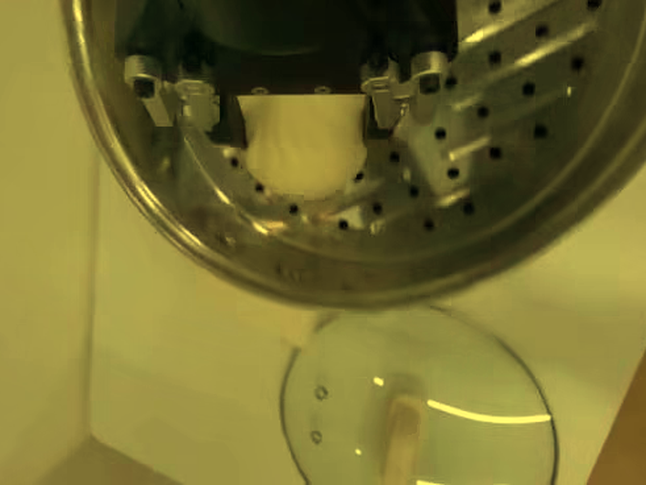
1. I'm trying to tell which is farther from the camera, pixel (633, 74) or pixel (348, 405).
pixel (348, 405)
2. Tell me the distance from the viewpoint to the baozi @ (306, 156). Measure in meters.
0.224m
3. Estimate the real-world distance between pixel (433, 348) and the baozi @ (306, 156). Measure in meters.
0.281m
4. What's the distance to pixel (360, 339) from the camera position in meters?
0.452m
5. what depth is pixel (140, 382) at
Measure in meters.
0.565m
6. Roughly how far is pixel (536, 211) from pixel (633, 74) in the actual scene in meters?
0.072m
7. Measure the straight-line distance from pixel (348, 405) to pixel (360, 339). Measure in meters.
0.081m
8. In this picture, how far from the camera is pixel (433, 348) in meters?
0.431m
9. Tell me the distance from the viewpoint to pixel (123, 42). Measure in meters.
0.141m
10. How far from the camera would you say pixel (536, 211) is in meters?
0.218m
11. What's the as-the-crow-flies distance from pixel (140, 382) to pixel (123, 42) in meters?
0.521m
